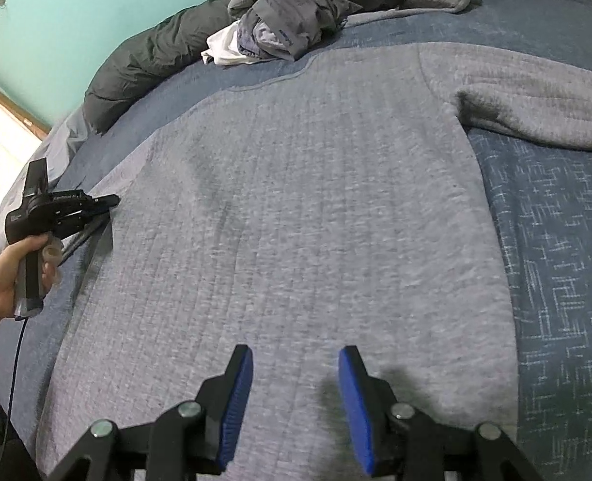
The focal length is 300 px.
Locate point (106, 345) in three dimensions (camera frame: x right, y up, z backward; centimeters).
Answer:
(-20.5, -10.6, -25.7)

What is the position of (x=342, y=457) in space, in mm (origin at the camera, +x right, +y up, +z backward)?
(24, -106, -117)

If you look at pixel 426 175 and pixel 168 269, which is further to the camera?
pixel 168 269

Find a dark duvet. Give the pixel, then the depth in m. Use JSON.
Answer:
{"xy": [142, 62], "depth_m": 0.777}

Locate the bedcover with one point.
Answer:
(587, 285)

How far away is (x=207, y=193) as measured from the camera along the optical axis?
0.304 metres

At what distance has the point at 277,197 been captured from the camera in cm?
25.0

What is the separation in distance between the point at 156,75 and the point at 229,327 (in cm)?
98.7

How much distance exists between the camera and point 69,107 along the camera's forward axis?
1.306 m

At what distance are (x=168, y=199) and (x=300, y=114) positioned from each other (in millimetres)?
185

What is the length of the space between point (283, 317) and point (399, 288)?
7.6cm

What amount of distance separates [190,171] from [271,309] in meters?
0.238

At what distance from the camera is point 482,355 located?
0.112 metres

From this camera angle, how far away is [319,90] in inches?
13.00

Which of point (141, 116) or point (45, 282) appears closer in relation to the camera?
point (45, 282)

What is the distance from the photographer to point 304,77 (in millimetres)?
376

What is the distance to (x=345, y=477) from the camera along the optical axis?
0.109m

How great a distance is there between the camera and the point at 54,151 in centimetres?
104.7

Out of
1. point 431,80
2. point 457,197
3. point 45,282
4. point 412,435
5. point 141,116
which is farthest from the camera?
point 141,116
